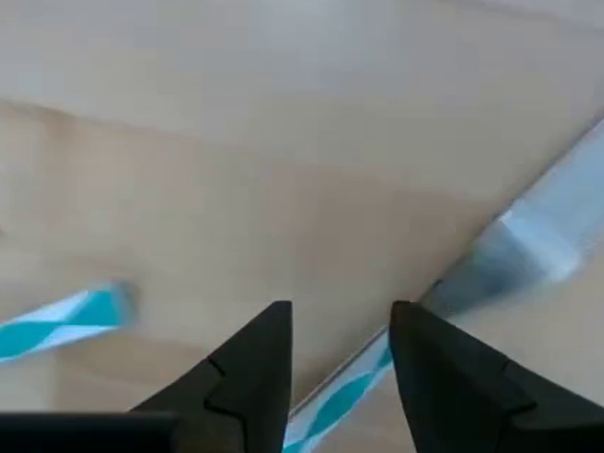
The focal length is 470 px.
<question>Which of these is closer to the viewer: the spot at pixel (486, 445) or the spot at pixel (42, 15)?</question>
<answer>The spot at pixel (486, 445), it seems.</answer>
<question>Find which of the spot at pixel (432, 384) and the teal-striped handle at pixel (340, 403) lies farther from the camera.</question>
<answer>The teal-striped handle at pixel (340, 403) is deeper.</answer>
<question>Is the spot at pixel (322, 400) set back farther from the camera than the spot at pixel (423, 340)? Yes or no?</question>
<answer>yes</answer>
<question>Distance, the spot at pixel (413, 246) to the teal-striped handle at pixel (340, 403)?</question>
<answer>The distance is about 0.045 metres.</answer>
<question>I want to know how far the spot at pixel (423, 74) is from the camera.</question>
<answer>About 0.103 metres from the camera.</answer>
